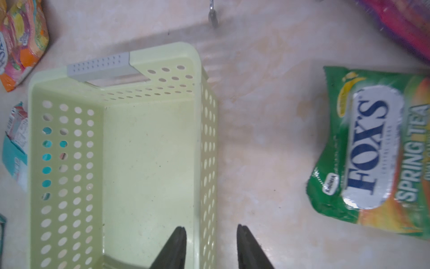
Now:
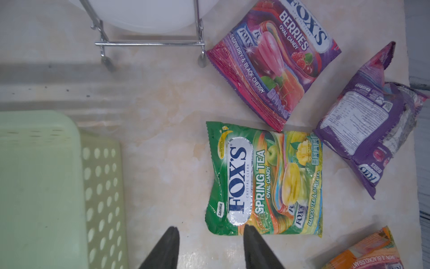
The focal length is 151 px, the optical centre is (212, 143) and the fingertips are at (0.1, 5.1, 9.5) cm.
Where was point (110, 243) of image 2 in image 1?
[208, 186]
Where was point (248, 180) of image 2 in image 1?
[387, 148]
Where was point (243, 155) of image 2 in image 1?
[382, 111]
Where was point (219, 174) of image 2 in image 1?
[336, 137]
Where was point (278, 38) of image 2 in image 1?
out of view
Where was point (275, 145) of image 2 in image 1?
out of view
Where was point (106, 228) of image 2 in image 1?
[207, 170]
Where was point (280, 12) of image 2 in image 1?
out of view
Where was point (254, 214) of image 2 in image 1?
[394, 200]
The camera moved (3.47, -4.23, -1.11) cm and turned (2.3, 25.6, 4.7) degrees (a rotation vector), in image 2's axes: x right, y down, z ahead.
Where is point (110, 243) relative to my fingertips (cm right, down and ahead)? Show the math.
In image 1: (208, 186)
Lens distortion: small, but non-square pixels can throw off triangulation
Estimated depth: about 14.8 cm
Right of the camera: about -10.0 cm
Down from the camera: about 9.2 cm
From the fingertips = (right, down, depth) - fingertips = (-10.0, 9.2, 14.8) - (0.1, 5.1, 9.5) = (-10.1, 4.1, 5.3) cm
Between the fingers? no
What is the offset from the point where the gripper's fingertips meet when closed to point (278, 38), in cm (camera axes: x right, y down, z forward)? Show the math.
In image 1: out of view, so can't triangulate
Estimated depth: about 19.4 cm
Right of the camera: about 8.6 cm
Down from the camera: about -12.6 cm
From the fingertips = (right, down, depth) - fingertips = (8.6, -12.6, 19.4) - (0.1, 5.1, 9.5) = (8.5, -17.7, 9.9) cm
Between the fingers? no
